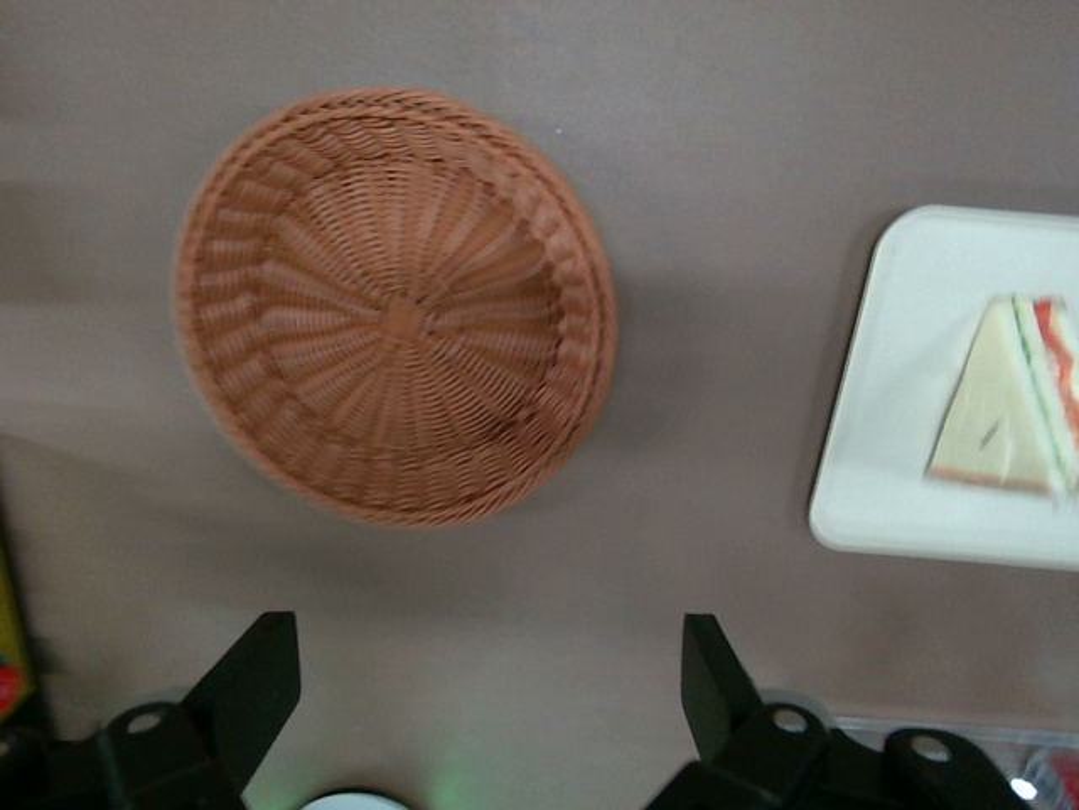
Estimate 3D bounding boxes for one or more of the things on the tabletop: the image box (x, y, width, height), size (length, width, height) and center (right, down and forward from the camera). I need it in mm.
- brown wicker basket: [175, 89, 440, 437], [281, 279, 60], [-94, -57, 456] mm

